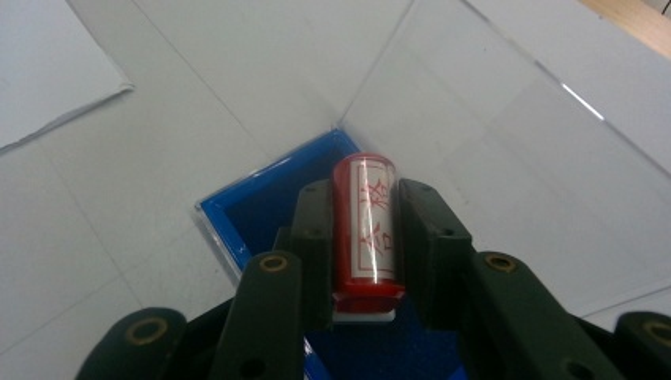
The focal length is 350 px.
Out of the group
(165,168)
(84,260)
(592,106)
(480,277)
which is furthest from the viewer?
(592,106)

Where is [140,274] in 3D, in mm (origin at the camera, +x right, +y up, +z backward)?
(-91, -40, -159)

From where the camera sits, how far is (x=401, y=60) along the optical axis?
236 mm

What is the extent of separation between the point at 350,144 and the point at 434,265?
0.382 feet

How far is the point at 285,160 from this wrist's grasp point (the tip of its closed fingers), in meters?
0.074

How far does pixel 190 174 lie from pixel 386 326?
125mm

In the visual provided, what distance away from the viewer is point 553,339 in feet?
0.167

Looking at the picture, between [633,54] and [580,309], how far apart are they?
22.1 cm

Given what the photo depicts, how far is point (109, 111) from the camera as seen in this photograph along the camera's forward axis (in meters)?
0.194

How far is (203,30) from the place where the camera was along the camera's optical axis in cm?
22.8

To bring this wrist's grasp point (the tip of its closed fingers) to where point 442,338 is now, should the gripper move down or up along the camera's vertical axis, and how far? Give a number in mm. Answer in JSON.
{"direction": "down", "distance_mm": 58}

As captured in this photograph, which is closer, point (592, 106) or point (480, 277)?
point (480, 277)

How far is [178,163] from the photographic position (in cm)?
18.5

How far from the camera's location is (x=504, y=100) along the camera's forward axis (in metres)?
0.233

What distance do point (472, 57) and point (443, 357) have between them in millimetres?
201

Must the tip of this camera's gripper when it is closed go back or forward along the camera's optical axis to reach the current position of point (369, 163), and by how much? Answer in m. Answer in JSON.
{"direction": "back", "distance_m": 0.017}

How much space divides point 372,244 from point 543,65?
9.60 inches

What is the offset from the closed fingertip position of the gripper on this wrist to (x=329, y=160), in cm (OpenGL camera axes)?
(-1.1, 2.2, -6.7)

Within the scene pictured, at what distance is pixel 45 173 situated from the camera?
174 millimetres

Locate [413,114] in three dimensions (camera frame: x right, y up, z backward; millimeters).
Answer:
(50, 47, -218)

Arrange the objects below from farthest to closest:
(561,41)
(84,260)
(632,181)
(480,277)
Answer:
1. (561,41)
2. (632,181)
3. (84,260)
4. (480,277)

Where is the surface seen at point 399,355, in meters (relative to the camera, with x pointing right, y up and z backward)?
(0.027, -0.070, -0.144)

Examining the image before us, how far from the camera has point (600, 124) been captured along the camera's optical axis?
0.770 ft

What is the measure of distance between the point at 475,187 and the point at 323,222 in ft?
0.481

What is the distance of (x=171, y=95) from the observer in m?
0.203

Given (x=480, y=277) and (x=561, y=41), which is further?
(x=561, y=41)

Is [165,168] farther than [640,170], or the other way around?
[640,170]
